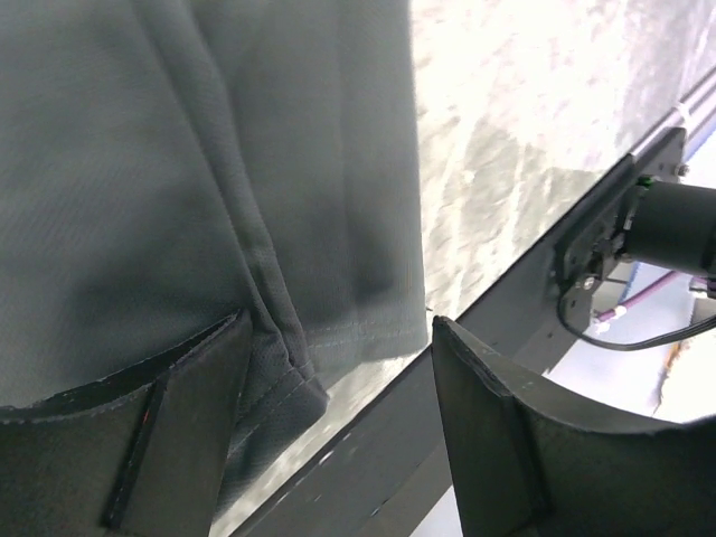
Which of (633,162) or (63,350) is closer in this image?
(63,350)

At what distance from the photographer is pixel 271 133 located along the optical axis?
0.148 m

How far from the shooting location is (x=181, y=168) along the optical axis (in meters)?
0.133

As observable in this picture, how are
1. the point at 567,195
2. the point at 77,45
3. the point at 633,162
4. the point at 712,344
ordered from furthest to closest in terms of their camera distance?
the point at 712,344 → the point at 633,162 → the point at 567,195 → the point at 77,45

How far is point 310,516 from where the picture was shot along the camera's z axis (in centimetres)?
20.8

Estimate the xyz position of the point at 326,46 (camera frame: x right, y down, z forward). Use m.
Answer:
(-0.010, -0.077, 0.148)

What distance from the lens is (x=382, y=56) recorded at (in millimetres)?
162

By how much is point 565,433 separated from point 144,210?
123 millimetres

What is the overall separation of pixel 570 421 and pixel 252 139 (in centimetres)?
12.3

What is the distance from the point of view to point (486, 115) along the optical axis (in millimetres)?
207

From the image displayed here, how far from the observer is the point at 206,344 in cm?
11.2

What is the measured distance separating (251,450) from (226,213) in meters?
0.096

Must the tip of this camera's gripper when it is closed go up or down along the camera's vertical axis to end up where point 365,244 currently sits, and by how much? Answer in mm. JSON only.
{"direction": "up", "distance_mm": 29}

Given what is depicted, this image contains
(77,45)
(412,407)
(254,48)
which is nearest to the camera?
(77,45)

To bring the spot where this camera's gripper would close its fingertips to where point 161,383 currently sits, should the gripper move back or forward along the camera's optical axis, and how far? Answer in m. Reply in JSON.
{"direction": "back", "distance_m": 0.063}

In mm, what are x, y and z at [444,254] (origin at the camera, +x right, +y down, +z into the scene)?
(44, -8, 218)

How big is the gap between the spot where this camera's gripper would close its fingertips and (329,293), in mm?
36

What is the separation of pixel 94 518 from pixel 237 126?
0.112m

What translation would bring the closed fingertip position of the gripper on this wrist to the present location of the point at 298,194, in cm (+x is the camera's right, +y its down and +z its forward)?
(-1.6, -4.6, 1.2)

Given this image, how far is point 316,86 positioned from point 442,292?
0.398ft

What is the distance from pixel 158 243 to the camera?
0.444 ft

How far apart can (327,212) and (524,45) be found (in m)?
0.132

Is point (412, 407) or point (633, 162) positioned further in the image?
point (633, 162)

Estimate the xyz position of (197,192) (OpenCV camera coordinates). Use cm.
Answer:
(-5.0, -2.5, 13.8)

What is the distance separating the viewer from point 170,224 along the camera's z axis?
136 millimetres

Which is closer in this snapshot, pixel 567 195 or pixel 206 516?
pixel 206 516

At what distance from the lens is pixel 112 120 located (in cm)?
11.8
